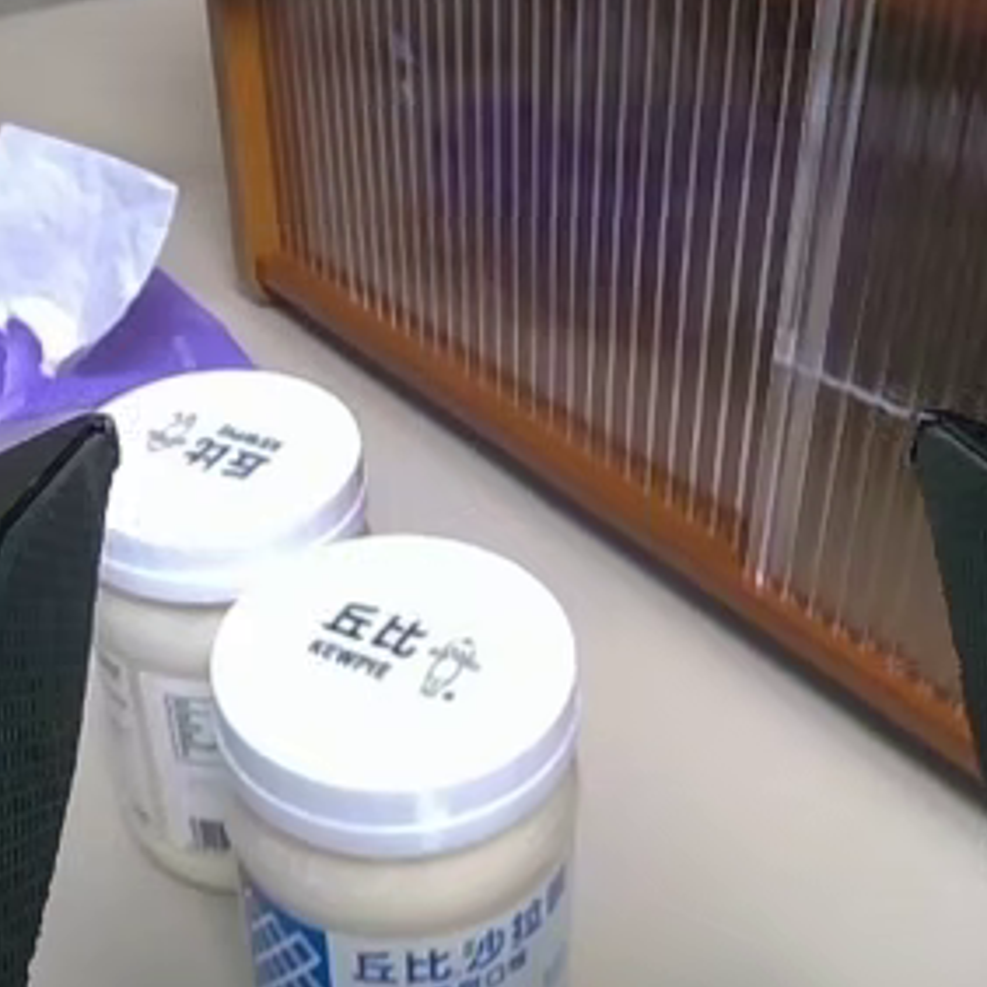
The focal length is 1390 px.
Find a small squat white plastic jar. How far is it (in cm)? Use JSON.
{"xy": [393, 680], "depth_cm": 20.3}
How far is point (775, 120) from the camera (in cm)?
26.9
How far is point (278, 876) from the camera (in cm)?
20.3
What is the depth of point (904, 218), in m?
0.253
